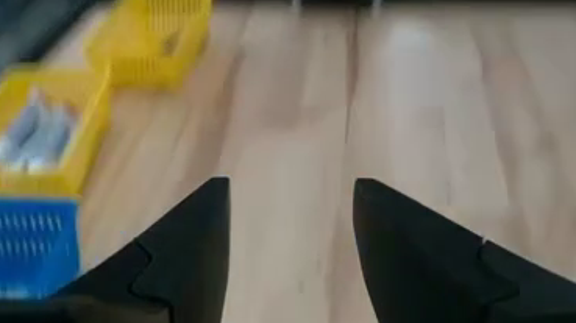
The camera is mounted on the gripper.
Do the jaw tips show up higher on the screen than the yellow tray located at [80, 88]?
no
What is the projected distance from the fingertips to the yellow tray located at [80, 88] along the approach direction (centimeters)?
39.9
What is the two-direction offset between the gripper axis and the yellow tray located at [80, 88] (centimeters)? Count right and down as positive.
[-18.4, 9.3]
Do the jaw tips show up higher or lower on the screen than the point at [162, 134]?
lower
